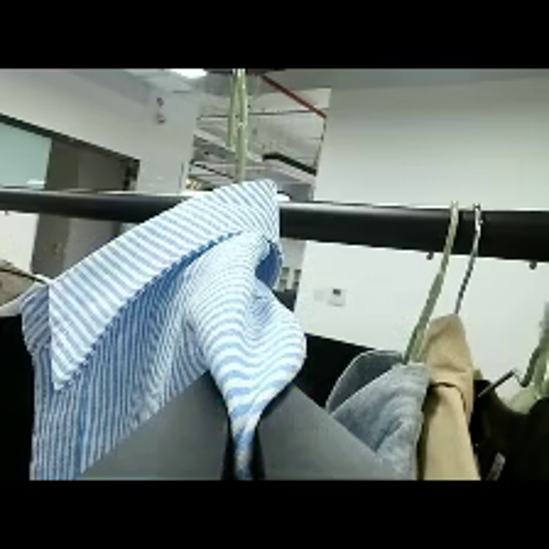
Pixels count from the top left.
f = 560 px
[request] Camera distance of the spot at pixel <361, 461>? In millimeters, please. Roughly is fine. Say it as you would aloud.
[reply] One hundred forty-seven millimetres
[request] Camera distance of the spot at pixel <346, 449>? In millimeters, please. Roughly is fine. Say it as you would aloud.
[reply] One hundred fifty-four millimetres
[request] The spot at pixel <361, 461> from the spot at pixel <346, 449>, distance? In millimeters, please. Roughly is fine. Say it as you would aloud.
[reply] Eight millimetres
